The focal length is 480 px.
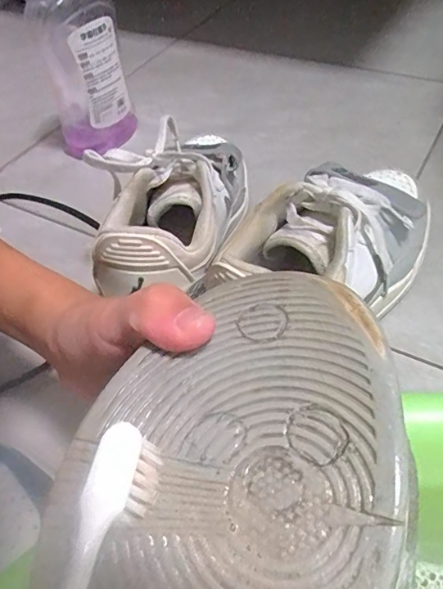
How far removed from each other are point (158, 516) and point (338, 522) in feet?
0.149

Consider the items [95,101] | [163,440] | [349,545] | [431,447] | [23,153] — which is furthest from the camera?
[23,153]

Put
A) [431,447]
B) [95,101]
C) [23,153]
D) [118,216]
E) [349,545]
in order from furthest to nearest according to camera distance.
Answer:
[23,153], [95,101], [118,216], [431,447], [349,545]

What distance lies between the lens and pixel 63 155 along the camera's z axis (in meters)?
0.542

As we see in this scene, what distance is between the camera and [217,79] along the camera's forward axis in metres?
0.632

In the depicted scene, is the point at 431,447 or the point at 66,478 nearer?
the point at 66,478

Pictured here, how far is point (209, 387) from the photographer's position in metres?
0.142

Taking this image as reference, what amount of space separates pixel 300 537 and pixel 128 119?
0.520 m

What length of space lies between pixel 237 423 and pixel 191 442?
0.014m

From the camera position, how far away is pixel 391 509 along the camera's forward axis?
11.3 cm

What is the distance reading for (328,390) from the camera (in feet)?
0.434

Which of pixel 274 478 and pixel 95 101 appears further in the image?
pixel 95 101

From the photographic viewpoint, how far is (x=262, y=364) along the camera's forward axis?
142 millimetres

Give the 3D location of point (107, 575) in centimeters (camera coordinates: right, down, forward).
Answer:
(-2.8, 7.0, 11.8)

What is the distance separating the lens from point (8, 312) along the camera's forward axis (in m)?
0.227

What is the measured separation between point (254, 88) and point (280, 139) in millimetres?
120

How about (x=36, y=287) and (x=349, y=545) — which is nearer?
(x=349, y=545)

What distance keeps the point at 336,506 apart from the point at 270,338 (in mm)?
51

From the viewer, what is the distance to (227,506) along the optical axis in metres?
0.121

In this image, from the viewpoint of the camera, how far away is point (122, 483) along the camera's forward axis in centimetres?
11.8

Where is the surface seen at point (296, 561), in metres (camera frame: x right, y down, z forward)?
(0.018, 0.063, 0.113)

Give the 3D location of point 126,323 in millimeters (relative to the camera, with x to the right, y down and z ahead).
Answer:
(-32, 10, 160)

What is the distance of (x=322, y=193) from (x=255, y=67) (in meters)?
0.397
